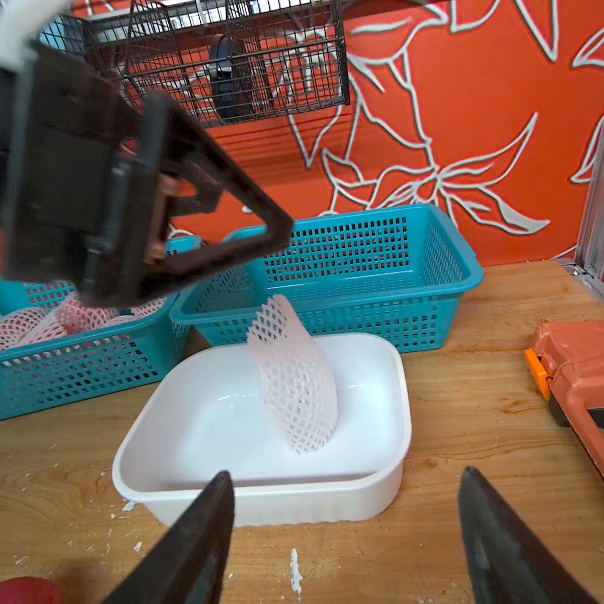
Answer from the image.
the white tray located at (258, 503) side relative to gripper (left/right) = Left.
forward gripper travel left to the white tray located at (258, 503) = 3.7in.
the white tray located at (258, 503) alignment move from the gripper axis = Left: 2.6in, then down: 5.9in.
